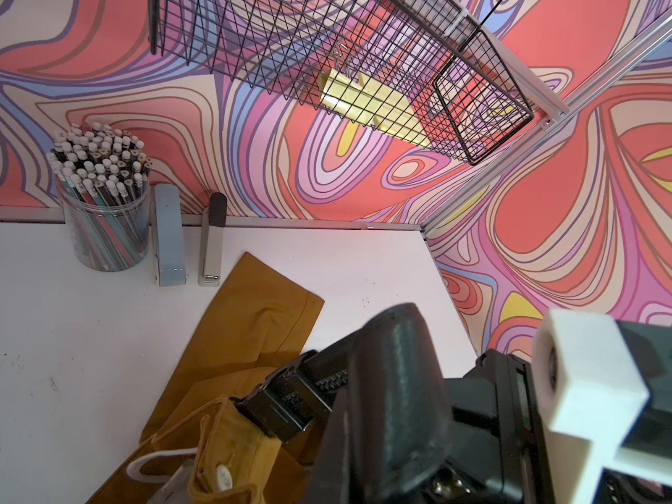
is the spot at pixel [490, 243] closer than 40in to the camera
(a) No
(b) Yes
(b)
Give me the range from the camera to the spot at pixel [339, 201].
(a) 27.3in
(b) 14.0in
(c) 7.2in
(a)
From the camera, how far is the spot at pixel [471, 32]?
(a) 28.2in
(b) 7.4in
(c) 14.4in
(c)
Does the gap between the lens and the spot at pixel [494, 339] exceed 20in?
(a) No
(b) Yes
(b)
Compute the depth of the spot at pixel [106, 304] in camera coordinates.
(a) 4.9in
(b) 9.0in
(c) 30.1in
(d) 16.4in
(d)
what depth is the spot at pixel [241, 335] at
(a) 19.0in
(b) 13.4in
(a)
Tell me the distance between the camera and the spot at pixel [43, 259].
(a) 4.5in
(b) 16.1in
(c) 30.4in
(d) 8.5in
(b)
